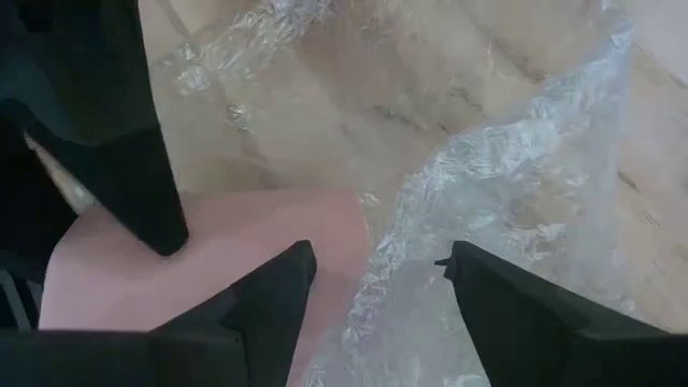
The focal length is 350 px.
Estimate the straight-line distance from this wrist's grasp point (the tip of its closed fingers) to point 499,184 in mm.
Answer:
105

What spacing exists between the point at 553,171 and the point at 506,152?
0.026 m

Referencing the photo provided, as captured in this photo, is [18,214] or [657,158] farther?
[657,158]

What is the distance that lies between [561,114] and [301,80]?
14.7 cm

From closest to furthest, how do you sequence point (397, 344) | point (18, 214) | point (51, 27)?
point (51, 27)
point (18, 214)
point (397, 344)

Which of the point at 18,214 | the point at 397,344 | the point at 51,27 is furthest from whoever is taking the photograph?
the point at 397,344

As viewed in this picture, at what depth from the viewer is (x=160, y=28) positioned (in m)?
0.219

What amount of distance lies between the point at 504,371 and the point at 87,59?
111 millimetres

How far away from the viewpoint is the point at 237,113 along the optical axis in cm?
20.4

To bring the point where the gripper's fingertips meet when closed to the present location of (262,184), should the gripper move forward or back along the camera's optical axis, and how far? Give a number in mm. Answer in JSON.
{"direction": "forward", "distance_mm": 84}

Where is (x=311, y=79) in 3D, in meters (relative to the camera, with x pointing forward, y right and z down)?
(0.206, -0.020, -0.069)

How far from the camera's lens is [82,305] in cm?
9.6

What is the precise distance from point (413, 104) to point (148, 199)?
15.1 centimetres

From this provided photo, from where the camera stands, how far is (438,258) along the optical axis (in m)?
0.180

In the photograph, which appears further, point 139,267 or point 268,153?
point 268,153

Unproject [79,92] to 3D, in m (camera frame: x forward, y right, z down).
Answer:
(0.070, -0.054, -0.021)

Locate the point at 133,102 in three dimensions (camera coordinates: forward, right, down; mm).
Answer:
(80, -49, -21)

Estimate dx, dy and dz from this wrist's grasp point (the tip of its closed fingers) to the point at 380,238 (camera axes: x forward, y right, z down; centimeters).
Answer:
(7.1, 0.8, 0.4)

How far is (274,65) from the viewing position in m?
0.209

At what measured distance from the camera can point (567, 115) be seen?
0.617 ft

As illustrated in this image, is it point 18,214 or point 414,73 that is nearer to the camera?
point 18,214

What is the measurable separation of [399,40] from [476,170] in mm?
90

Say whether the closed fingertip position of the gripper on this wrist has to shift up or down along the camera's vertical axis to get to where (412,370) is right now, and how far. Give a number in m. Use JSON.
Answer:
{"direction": "down", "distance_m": 0.066}

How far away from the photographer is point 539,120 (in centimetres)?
18.8

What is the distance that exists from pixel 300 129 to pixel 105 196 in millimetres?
126

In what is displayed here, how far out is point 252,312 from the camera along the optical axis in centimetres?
6.3

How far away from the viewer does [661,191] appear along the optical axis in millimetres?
177
